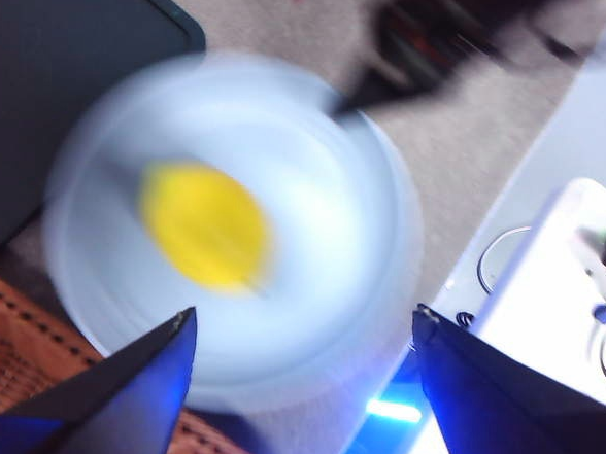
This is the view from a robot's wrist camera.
For the point at [93, 60] and the point at [75, 339], whose distance to the camera is larger?
the point at [93, 60]

which one closer to camera, the point at [2, 134] or the point at [570, 269]?
the point at [2, 134]

How far do you reckon the point at [528, 164] is from the point at [75, 339]?
39.0 cm

what is distance of the point at [461, 233] to the camera
39.9 cm

Distance from the point at [570, 269] to the point at [509, 267]?
5.2 cm

